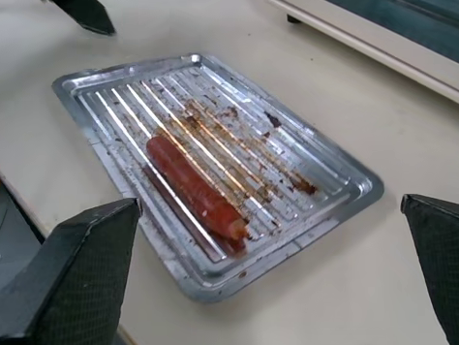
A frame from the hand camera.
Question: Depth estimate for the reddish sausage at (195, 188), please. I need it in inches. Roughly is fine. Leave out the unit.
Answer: 10

